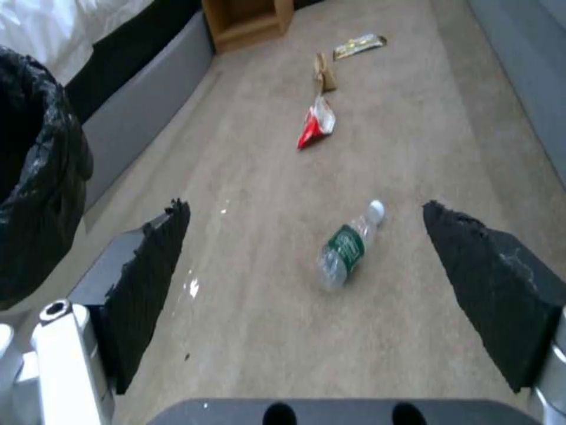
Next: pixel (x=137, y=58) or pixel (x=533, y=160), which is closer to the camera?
pixel (x=533, y=160)

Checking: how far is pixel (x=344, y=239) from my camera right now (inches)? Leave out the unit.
20.2

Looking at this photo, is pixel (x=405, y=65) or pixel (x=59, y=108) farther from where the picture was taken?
pixel (x=405, y=65)

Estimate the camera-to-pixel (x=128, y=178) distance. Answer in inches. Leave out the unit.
41.6

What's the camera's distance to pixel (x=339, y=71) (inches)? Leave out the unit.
41.7

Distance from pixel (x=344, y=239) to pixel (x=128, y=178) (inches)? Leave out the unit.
34.6

